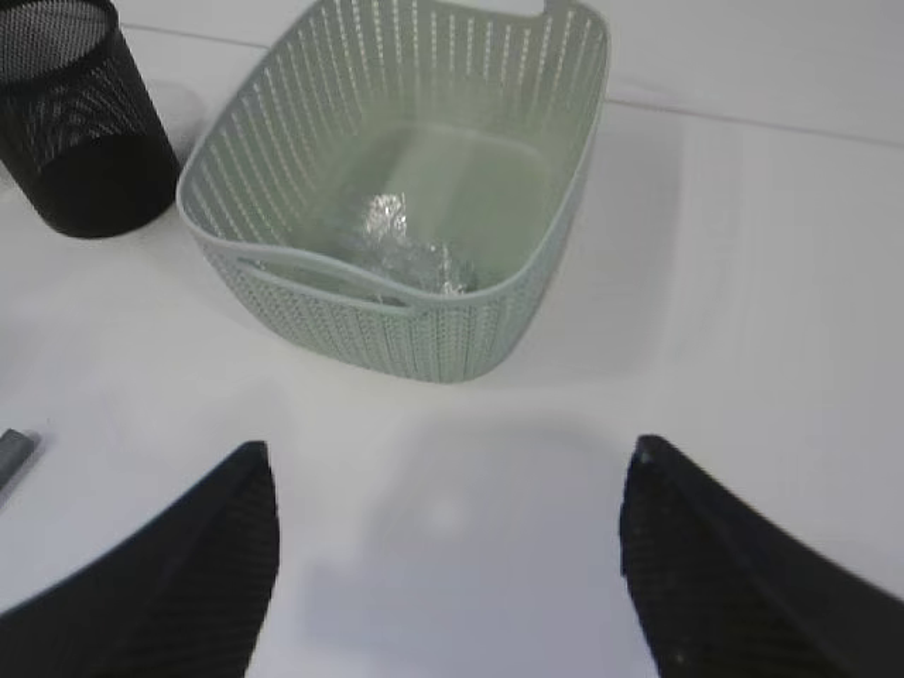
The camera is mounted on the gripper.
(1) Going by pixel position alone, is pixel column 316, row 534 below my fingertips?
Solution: Yep.
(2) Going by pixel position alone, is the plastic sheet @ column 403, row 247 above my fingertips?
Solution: Yep.
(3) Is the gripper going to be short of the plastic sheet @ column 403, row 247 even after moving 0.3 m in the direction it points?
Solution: Nope.
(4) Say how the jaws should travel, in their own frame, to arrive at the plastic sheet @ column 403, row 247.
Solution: 17 mm left / 31 mm down / 202 mm forward.
